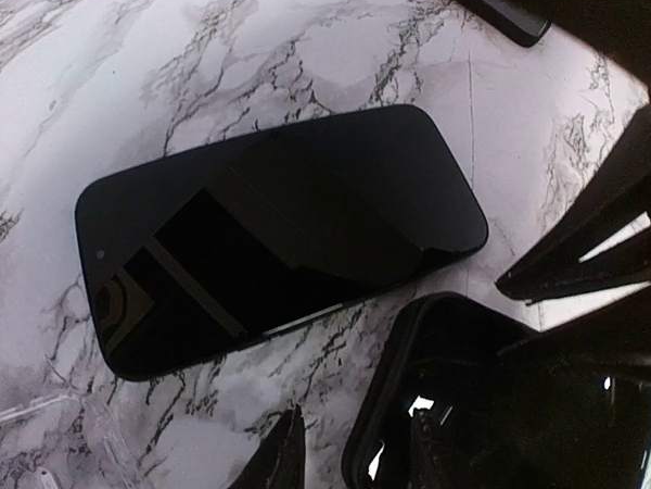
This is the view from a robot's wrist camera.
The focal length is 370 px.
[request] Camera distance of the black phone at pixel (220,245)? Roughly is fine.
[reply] 0.11 metres
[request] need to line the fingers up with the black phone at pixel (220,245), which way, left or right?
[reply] Left
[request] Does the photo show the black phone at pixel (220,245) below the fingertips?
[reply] No
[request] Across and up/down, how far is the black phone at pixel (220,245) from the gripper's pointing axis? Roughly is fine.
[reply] 0.04 metres to the left and 0.04 metres up
